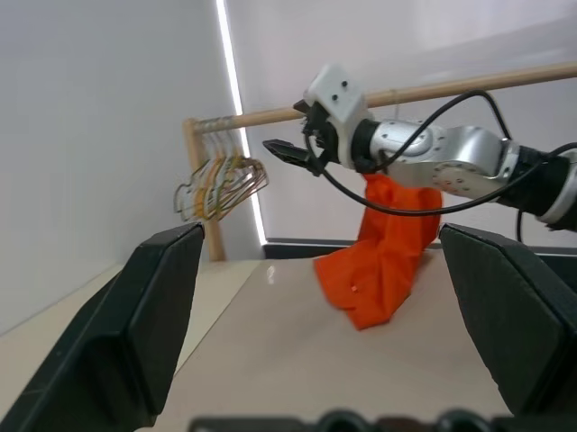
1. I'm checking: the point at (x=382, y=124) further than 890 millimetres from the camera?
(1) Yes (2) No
2
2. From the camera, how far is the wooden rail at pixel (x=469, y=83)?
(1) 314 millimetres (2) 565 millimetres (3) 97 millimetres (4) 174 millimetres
2
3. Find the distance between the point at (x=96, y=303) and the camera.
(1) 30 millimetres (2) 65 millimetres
2
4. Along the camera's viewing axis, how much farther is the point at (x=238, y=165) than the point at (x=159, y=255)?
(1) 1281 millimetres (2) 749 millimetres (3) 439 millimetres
2
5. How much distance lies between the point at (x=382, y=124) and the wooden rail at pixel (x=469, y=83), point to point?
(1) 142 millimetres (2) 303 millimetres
2
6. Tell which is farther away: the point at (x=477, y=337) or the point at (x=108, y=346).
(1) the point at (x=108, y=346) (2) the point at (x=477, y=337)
2
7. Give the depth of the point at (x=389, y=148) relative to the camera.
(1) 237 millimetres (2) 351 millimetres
2
